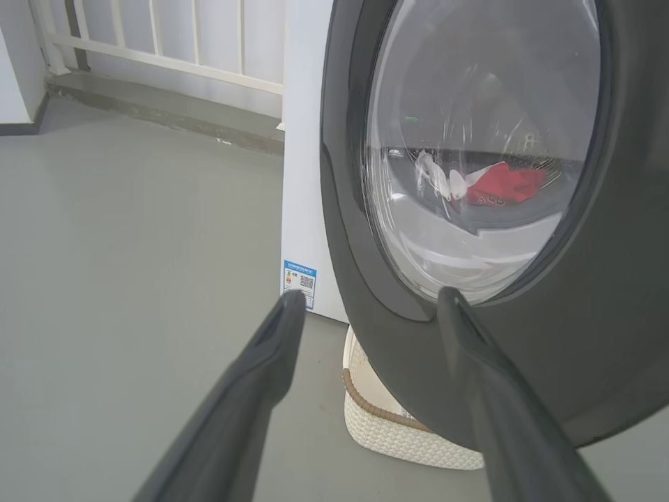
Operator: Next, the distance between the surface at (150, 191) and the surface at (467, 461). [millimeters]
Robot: Approximately 992 millimeters
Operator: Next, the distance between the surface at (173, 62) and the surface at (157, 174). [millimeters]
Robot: Approximately 385 millimeters
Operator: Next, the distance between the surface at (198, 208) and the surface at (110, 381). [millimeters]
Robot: Approximately 507 millimeters
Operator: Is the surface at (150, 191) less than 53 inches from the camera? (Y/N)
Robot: Y
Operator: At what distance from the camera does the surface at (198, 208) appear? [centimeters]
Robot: Approximately 96.1 centimeters
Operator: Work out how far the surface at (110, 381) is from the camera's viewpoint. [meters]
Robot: Approximately 0.572 meters
